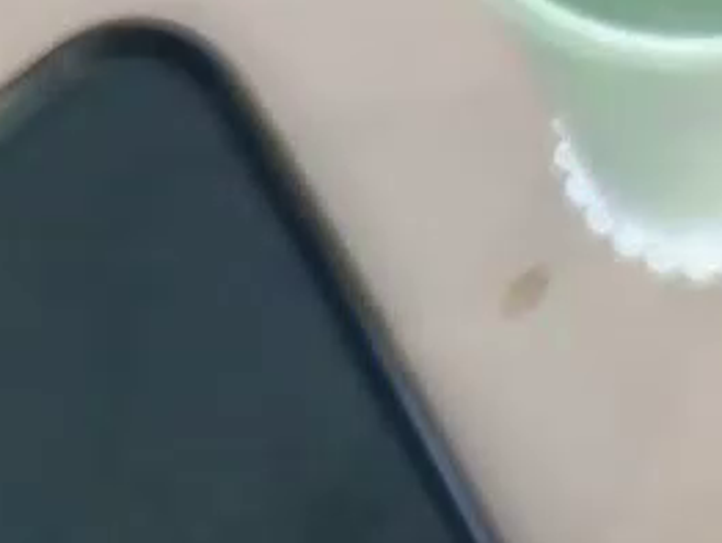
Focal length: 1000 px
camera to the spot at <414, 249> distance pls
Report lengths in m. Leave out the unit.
0.328
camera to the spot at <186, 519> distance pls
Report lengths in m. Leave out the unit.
0.324
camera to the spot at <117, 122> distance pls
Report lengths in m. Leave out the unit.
0.364
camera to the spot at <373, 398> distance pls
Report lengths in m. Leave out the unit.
0.314
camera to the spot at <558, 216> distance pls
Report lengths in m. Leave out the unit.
0.316
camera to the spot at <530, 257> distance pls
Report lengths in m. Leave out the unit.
0.316
